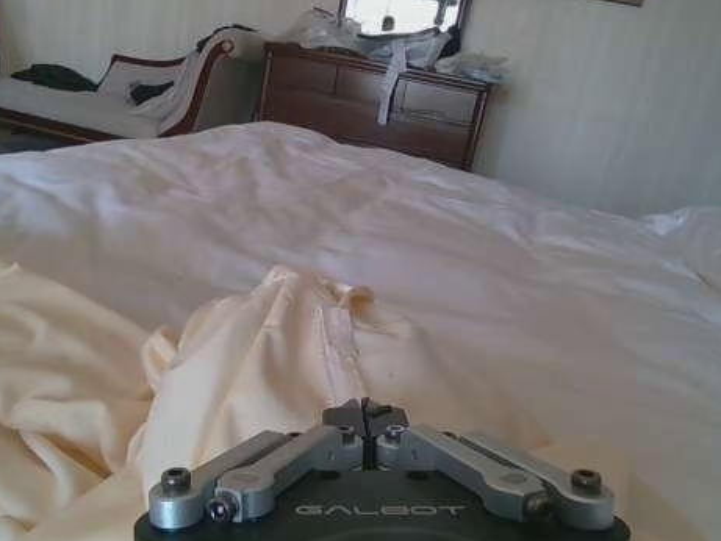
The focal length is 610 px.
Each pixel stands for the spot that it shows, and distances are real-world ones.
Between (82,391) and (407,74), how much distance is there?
9.598 feet

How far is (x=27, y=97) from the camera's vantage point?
10.823 feet

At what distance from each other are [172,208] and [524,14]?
121.03 inches

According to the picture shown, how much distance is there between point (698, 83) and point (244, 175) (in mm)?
3002

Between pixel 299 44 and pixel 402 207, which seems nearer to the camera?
pixel 402 207

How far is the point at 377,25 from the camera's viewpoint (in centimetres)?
343.7

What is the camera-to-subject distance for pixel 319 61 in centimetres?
312.0

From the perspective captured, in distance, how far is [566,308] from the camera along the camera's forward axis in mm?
679

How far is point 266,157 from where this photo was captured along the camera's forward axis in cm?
125.4

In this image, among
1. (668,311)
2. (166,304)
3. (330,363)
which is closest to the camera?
(330,363)

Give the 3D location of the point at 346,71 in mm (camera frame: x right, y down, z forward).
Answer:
(-74, -1007, 3101)

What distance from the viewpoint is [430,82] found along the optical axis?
3028mm

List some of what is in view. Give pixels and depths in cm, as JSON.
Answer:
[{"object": "shirt", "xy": [274, 352], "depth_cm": 27.0}]

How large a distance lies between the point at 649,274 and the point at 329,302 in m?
0.745

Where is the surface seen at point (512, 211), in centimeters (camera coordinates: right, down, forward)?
(29.3, -11.4, 120.7)

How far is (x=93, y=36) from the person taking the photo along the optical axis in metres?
3.882

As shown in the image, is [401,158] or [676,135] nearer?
[401,158]

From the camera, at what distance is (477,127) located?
119.64 inches
